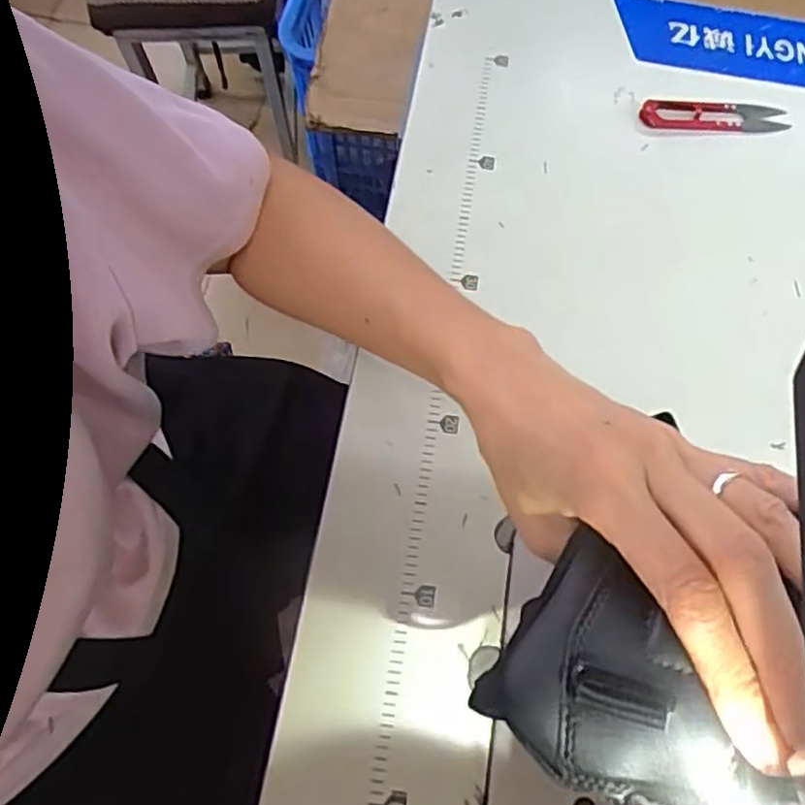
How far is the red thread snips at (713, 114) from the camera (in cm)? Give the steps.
Endpoints: (637, 114), (788, 121)
Physical span ≈ 12.0 cm
Apparent span = √((788 - 637)² + (121 - 114)²) = 151 px
Focal length ≈ 700 px
Depth = focal length · physical span / apparent span = 700 · 12.0 / 151 = 55.6 cm
